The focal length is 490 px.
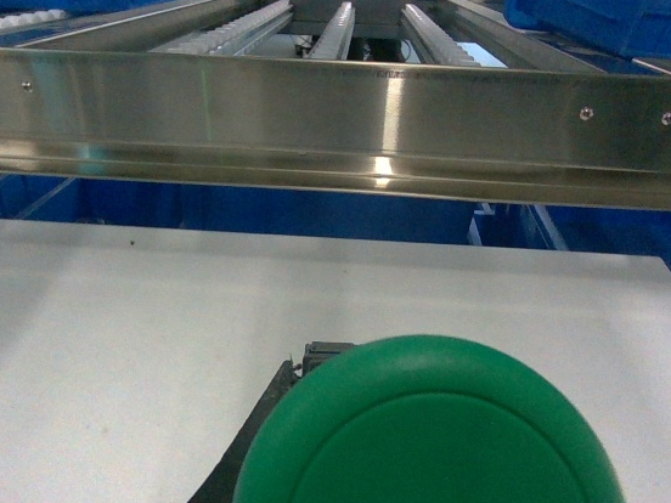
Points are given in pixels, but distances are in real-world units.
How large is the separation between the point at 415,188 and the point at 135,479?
0.946 feet

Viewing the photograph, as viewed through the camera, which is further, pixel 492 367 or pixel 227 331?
pixel 227 331

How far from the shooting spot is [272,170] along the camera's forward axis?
0.393 m

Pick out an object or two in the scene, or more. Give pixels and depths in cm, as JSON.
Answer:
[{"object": "green button", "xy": [430, 453], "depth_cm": 6.2}, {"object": "blue bin", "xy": [608, 5], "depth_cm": 41.9}]

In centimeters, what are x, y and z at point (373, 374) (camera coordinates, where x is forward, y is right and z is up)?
(6.5, 0.5, -1.7)

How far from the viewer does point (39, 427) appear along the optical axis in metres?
0.313

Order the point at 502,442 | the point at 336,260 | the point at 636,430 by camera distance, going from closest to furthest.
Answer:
1. the point at 502,442
2. the point at 636,430
3. the point at 336,260

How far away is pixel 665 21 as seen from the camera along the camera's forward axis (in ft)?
1.308

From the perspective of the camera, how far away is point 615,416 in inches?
13.39

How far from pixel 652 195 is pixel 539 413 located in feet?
1.354

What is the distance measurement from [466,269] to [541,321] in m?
0.081

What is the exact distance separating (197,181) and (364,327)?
0.183m

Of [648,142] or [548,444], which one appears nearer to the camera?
[548,444]

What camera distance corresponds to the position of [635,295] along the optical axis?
44.0cm

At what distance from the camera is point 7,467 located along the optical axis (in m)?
0.291

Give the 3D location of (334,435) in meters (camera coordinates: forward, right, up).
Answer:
(0.063, 0.000, -0.024)

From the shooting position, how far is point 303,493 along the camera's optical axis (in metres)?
0.061

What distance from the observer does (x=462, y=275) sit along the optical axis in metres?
0.448
